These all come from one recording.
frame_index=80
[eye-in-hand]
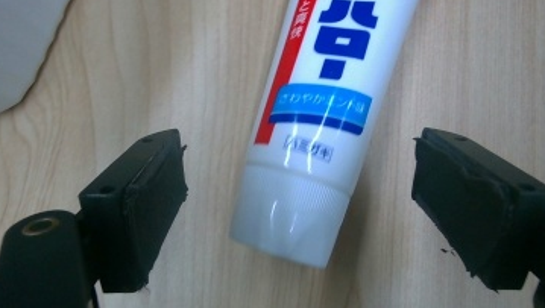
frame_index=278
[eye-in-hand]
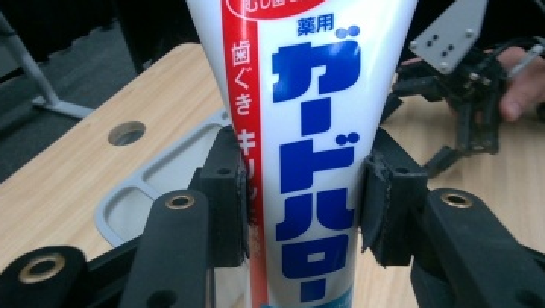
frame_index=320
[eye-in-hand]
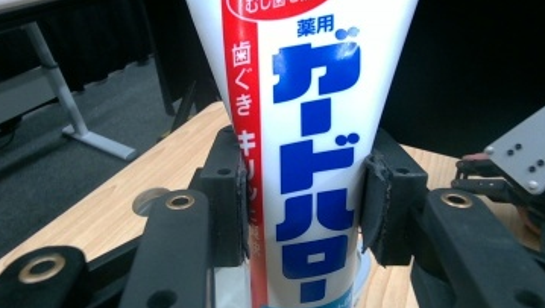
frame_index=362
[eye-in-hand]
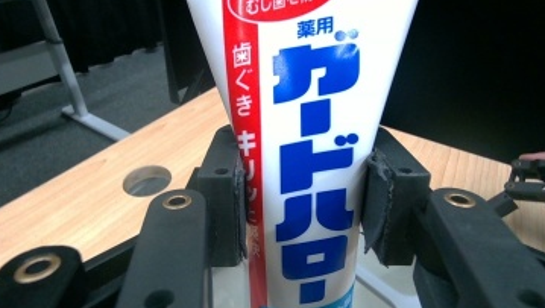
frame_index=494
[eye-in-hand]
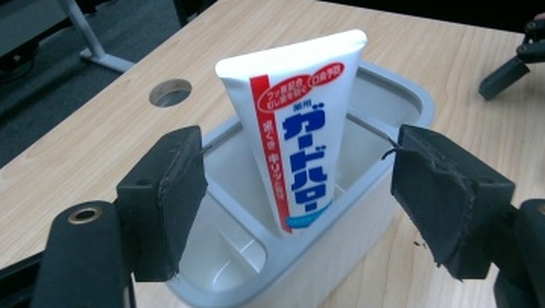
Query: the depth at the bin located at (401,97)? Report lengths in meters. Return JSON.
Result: {"answer_m": 0.180}
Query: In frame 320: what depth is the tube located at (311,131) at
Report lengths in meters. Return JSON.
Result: {"answer_m": 0.084}
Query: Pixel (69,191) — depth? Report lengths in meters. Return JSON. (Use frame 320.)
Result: {"answer_m": 1.278}
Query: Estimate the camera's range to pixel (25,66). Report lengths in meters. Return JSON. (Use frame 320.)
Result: {"answer_m": 1.498}
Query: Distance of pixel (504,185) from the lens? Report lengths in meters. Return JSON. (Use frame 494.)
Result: {"answer_m": 0.069}
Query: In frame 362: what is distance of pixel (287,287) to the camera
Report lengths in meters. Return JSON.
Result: {"answer_m": 0.100}
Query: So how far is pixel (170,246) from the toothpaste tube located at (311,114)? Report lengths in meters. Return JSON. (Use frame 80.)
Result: {"answer_m": 0.085}
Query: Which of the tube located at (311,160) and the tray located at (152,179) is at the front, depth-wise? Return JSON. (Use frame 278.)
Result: {"answer": "tube"}
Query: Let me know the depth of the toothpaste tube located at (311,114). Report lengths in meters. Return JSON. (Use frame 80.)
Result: {"answer_m": 0.104}
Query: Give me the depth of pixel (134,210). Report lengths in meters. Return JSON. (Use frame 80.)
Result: {"answer_m": 0.070}
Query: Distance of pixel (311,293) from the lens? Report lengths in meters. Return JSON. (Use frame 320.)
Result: {"answer_m": 0.101}
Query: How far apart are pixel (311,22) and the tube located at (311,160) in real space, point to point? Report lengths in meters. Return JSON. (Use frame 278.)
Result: {"answer_m": 0.034}
